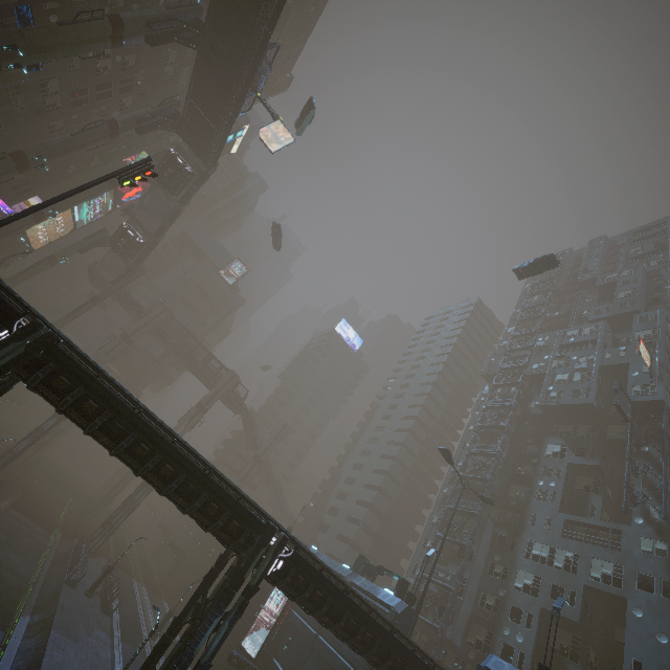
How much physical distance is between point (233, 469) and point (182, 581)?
26595mm

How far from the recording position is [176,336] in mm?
60219

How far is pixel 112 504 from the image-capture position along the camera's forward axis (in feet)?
252

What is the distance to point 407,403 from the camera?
2707 inches

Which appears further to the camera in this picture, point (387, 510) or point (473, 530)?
point (387, 510)

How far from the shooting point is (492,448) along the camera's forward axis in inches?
1747

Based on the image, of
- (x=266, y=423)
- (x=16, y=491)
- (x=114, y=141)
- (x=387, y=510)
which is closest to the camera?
(x=16, y=491)

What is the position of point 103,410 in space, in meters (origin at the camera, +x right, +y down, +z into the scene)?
(-9.30, 3.04, 13.44)

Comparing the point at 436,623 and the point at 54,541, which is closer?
the point at 436,623

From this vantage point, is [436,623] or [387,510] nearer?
[436,623]

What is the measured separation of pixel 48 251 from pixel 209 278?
33.8 meters

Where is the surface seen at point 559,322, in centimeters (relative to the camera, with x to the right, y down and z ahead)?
(3806, -204, 5678)

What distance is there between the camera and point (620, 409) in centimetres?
3328

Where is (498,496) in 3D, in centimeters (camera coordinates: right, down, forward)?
(1923, 1898, 3931)

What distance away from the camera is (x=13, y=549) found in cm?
3070

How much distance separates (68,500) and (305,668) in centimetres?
5539

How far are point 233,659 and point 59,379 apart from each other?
25.7 metres

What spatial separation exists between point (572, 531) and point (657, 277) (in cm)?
4057

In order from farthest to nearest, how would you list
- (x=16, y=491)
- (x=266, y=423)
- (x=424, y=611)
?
(x=266, y=423) > (x=16, y=491) > (x=424, y=611)

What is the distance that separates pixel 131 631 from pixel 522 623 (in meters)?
35.0

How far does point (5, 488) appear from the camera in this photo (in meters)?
40.1

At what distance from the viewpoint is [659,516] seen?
29.1 m

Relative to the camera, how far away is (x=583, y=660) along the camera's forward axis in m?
26.7
